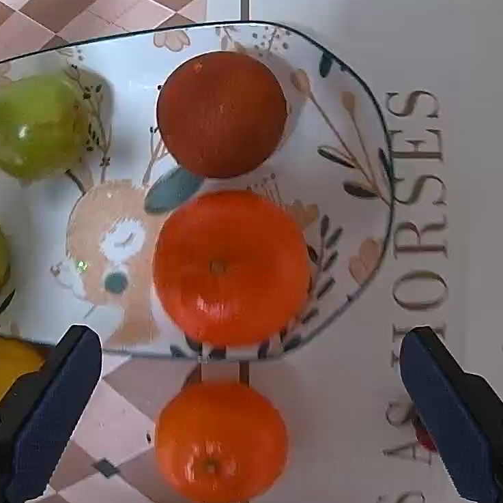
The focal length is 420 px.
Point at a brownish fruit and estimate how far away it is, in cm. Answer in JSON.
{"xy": [219, 105], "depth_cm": 15.7}
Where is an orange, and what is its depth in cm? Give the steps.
Pixel: (231, 256)
Edge pixels: (153, 271), (307, 265)
Span in pixels = sqrt((307 - 153)^2 + (271 - 265)^2) = 154 px
Actual span: about 6.1 cm
Distance from the camera = focal length * actual span / span in pixels = 420 * 6.1 / 154 = 16.6 cm
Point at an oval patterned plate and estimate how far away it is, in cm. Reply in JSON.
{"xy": [82, 228], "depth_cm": 21.5}
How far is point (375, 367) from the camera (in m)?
0.197
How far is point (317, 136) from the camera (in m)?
0.198
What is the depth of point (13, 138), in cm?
17.4
